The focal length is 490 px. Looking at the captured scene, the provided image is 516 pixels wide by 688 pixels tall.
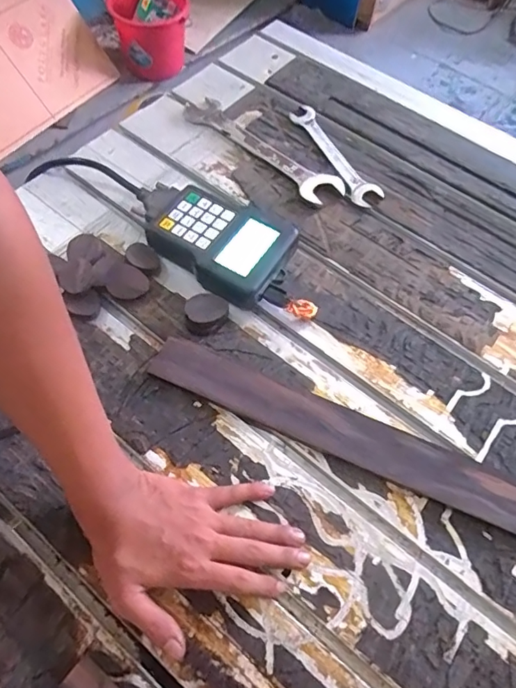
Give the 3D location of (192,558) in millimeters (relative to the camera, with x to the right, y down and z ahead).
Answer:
(-50, 165, 379)

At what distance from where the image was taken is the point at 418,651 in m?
0.387

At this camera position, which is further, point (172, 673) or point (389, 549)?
point (389, 549)

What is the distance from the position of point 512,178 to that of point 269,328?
400mm

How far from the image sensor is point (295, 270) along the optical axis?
22.04 inches

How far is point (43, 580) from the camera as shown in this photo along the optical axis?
0.401m

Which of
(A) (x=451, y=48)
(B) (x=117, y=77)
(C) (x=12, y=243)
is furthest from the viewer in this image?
(A) (x=451, y=48)

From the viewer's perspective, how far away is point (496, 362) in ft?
1.692

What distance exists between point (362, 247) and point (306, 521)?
1.048 ft

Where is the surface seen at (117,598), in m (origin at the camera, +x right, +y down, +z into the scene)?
(-0.106, 0.191, 0.370)

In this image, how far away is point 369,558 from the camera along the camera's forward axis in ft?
1.371

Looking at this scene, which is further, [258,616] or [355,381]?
[355,381]

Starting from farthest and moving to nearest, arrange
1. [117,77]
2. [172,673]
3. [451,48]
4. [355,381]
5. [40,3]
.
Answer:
1. [451,48]
2. [117,77]
3. [40,3]
4. [355,381]
5. [172,673]

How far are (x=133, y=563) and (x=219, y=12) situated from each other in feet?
7.460

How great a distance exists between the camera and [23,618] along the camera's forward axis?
386 mm

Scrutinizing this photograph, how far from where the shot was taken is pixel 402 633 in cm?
39.2

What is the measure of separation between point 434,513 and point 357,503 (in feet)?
0.222

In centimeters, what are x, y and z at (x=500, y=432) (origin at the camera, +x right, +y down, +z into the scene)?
(23.5, 8.6, 47.7)

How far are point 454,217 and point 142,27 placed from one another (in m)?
1.541

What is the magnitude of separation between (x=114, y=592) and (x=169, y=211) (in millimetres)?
384

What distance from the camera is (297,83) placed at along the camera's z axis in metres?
0.727

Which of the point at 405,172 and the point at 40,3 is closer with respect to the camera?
the point at 405,172

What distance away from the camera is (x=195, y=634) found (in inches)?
15.22
